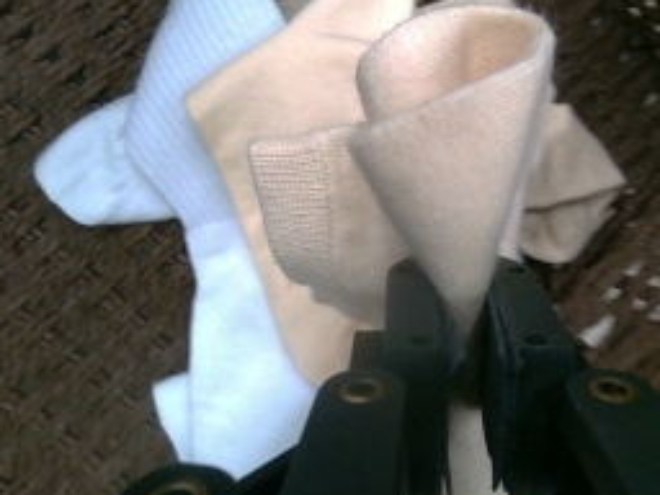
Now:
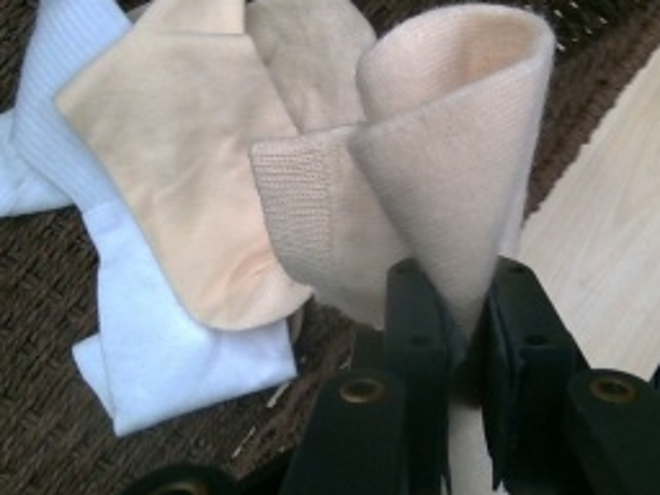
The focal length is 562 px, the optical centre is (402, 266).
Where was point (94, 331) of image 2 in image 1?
[179, 369]
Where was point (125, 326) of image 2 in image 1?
[219, 371]
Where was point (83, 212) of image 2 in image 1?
[187, 230]
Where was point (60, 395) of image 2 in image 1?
[129, 438]
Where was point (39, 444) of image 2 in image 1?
[99, 493]
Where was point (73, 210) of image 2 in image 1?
[174, 224]
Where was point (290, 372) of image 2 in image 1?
hidden
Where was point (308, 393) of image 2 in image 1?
hidden
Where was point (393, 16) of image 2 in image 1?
hidden
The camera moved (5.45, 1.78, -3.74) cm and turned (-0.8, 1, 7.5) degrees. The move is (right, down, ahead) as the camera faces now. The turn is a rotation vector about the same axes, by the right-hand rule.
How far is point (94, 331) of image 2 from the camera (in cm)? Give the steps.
In image 1: (179, 369)
Lens distortion: small
With the camera's turn undone = (179, 369) rotated by (0.8, -1, -7.5) degrees = (183, 391)
Disparity in x = 183 - 94 = 89 px
Pixels from centre = 183 - 402 = -219 px
Depth = (focal length * move right - pixels from centre * move ahead) / disparity = (562 * 5.45 - (-219) * (-3.74)) / 89 = (3062.9 - 819.06) / 89 = 2243.84 / 89 = 25.2 cm
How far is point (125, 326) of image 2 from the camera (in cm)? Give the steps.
In image 1: (219, 371)
Lens distortion: small
With the camera's turn undone = (219, 371) rotated by (0.8, -1, -7.5) degrees = (223, 387)
Disparity in x = 223 - 125 = 98 px
Pixels from centre = 223 - 402 = -179 px
Depth = (focal length * move right - pixels from centre * move ahead) / disparity = (562 * 5.45 - (-179) * (-3.74)) / 98 = (3062.9 - 669.46) / 98 = 2393.44 / 98 = 24.4 cm
